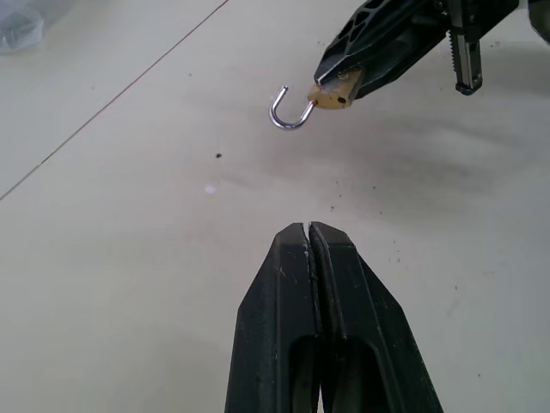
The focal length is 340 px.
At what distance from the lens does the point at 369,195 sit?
18.1 cm

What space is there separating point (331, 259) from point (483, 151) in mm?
178

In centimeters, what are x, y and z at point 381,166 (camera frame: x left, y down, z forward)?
(-6.0, -2.4, 19.3)

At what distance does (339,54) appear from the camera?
153 mm

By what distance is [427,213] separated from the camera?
0.175m

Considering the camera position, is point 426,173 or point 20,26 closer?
point 426,173

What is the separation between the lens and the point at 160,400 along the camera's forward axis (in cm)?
12.0

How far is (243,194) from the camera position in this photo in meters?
0.181

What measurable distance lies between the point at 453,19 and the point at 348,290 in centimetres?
15.0

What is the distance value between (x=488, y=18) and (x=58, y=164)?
0.233m

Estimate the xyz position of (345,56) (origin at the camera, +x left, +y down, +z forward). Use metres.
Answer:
(-0.031, -0.067, 0.149)

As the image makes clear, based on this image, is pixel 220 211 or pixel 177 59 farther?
pixel 177 59

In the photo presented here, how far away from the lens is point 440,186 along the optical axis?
18.5cm

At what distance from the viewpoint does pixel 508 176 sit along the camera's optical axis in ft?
0.622

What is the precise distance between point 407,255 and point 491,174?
79 mm

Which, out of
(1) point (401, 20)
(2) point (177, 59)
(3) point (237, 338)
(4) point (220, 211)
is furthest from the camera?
(2) point (177, 59)

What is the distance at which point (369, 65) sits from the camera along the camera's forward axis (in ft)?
0.510

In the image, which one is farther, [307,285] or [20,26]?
[20,26]

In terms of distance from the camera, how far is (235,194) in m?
0.180

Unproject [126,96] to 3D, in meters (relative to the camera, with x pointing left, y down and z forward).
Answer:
(0.101, -0.076, 0.231)

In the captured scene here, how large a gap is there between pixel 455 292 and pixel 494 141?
0.363 ft

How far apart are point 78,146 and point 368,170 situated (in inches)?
6.74

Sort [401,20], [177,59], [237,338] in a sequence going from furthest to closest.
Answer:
[177,59], [401,20], [237,338]
